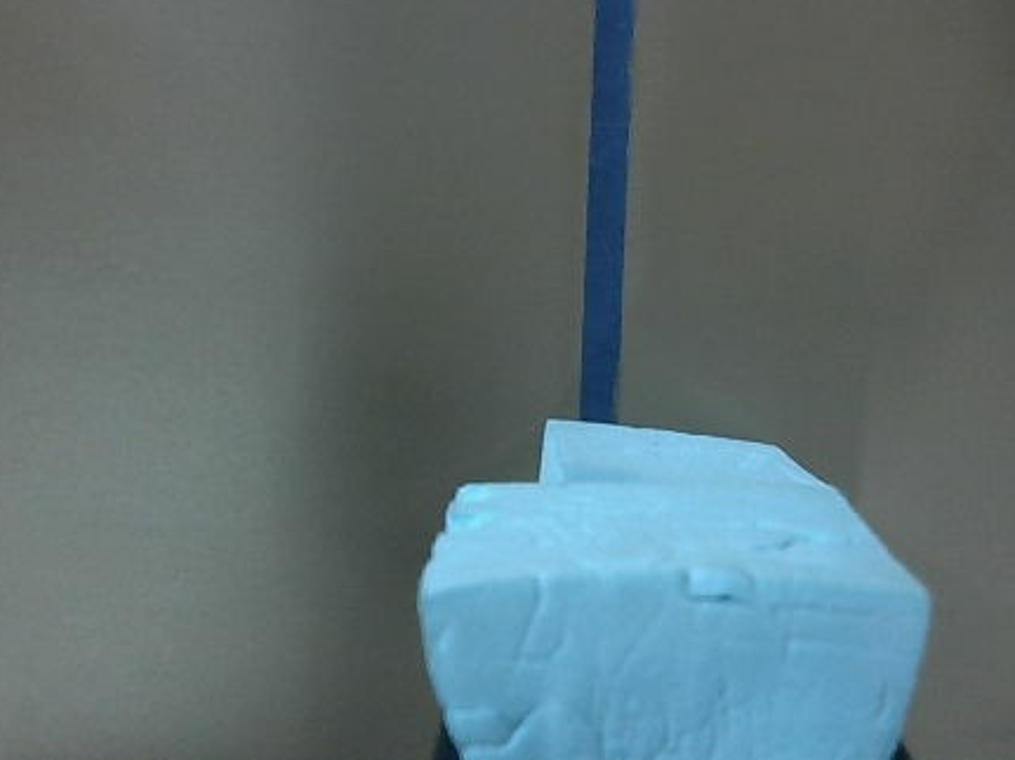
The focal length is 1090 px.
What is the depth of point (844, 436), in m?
0.284
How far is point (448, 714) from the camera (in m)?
0.132
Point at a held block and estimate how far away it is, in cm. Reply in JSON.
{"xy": [674, 707], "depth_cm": 13.3}
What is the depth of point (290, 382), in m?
0.277
